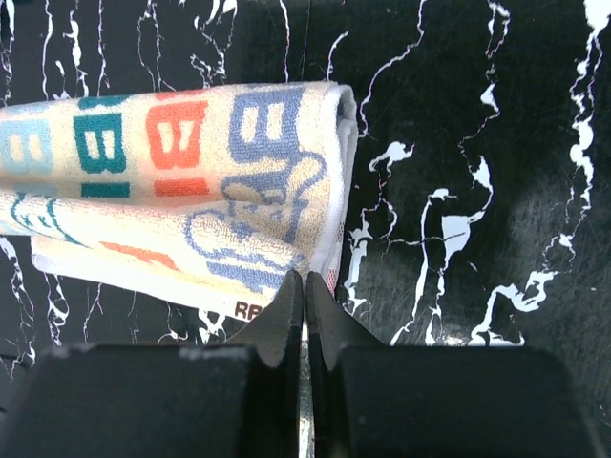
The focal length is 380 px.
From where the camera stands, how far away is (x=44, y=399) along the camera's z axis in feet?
0.102

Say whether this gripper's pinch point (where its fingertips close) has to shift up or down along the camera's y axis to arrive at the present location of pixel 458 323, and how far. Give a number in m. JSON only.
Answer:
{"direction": "down", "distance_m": 0.026}

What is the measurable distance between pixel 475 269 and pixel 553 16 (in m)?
0.111

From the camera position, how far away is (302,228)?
0.167 m

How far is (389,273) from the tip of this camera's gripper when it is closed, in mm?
64

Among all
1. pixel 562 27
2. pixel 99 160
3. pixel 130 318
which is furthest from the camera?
pixel 130 318

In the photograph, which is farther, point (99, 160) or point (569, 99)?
point (99, 160)

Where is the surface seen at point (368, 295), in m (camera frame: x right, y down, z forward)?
(0.032, 0.034, 0.202)

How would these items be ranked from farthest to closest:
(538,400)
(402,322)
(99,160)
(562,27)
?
(99,160), (402,322), (562,27), (538,400)

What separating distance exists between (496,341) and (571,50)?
0.131 m

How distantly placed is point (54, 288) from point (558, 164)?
0.362 meters

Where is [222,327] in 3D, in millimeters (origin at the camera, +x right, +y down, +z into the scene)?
(-57, 62, 245)

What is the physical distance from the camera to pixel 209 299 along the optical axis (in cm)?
23.2

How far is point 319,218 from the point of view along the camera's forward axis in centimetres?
16.7

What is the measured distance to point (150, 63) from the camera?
0.766 feet

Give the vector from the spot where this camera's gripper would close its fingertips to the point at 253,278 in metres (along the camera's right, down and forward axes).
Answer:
(-0.021, -0.001, 0.006)

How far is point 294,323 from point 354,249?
0.113m

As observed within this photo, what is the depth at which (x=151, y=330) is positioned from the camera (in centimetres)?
27.2

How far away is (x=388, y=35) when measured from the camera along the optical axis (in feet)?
0.581

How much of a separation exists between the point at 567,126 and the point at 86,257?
297 mm

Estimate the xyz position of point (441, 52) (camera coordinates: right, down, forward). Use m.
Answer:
(0.060, -0.082, 0.169)

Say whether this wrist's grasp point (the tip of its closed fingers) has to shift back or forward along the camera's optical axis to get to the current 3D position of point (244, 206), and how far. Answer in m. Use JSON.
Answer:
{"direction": "forward", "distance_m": 0.028}

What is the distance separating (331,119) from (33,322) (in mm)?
332

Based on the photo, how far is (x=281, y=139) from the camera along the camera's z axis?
17.3 centimetres

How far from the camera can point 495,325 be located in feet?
0.589

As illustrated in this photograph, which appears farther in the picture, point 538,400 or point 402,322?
point 402,322

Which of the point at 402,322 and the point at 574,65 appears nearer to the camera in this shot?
the point at 574,65
